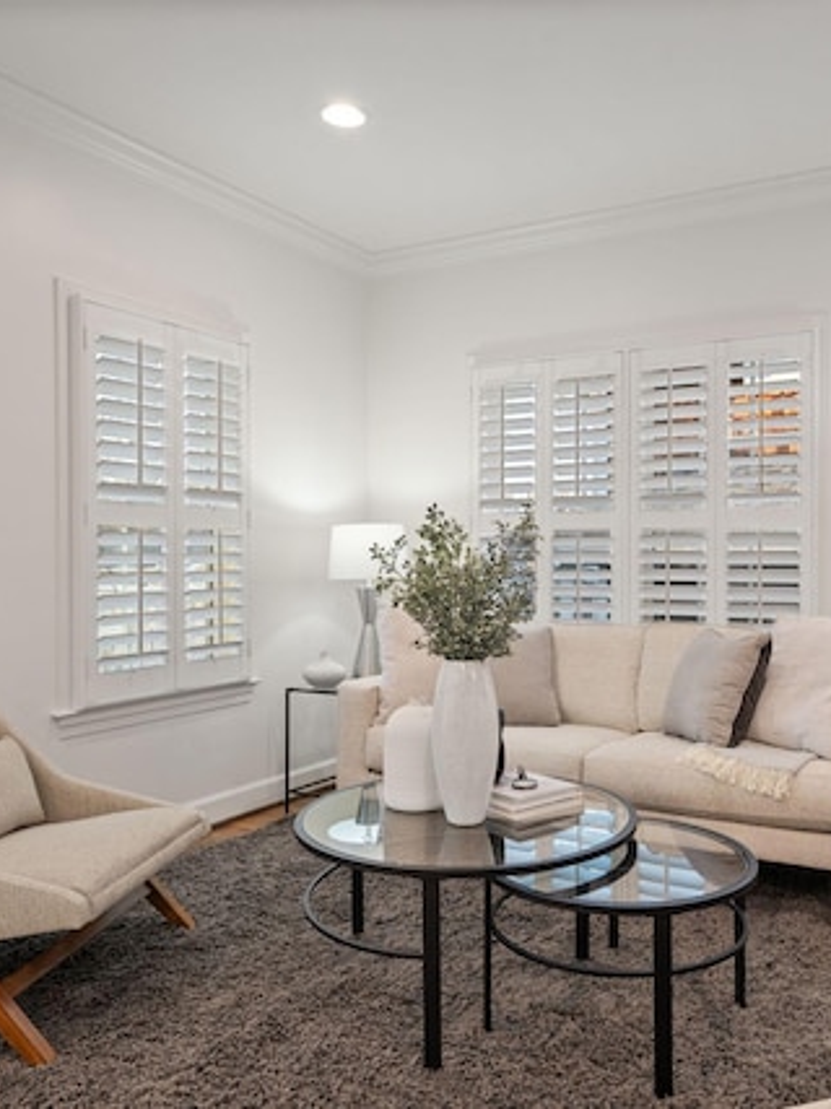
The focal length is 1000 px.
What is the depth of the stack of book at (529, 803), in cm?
266.2
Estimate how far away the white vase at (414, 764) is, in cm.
270.3
